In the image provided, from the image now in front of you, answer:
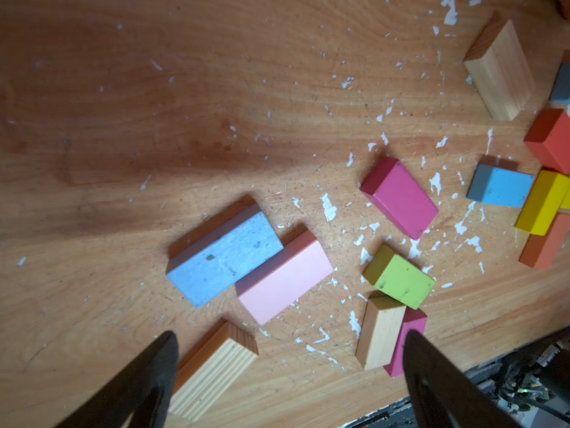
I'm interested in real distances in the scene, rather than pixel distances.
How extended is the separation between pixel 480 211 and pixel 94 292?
0.297m

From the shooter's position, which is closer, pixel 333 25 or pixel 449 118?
pixel 333 25

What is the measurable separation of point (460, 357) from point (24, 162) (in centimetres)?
41.6

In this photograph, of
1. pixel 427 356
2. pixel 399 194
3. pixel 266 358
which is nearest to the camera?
pixel 427 356

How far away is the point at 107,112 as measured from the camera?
107 mm

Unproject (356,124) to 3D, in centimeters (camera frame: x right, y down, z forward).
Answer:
(4.5, -5.3, 14.9)

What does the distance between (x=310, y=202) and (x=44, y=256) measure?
0.140 meters

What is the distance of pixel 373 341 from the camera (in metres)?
0.202

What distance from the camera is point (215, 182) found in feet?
0.436

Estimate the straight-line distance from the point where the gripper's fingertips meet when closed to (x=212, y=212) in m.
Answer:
0.077

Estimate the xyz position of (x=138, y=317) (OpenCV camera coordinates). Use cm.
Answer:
(-8.5, 5.6, 14.3)

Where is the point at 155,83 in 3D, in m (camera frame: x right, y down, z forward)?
(-0.059, -0.056, 0.110)

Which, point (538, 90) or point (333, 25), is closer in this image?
point (333, 25)

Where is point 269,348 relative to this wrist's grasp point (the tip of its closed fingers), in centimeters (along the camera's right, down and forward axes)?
(-1.3, 4.8, 8.9)

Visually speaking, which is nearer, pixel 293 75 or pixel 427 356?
pixel 427 356

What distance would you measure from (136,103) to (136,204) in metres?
0.045

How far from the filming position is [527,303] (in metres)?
0.303

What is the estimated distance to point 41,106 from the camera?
0.328ft

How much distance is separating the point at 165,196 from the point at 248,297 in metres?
0.073

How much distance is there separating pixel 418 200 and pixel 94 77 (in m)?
0.193

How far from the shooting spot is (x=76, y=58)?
99mm

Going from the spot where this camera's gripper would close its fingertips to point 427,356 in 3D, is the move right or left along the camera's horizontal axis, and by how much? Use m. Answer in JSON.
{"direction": "right", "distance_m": 0.045}

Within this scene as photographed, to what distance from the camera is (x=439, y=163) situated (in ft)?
0.600

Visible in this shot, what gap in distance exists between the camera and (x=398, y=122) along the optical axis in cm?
15.9

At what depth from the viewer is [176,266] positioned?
12.8cm

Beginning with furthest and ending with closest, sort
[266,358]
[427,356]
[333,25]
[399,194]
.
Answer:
[266,358], [399,194], [333,25], [427,356]

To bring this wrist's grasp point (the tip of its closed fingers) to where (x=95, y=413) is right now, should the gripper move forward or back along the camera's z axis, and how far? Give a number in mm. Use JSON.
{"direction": "back", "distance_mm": 34}
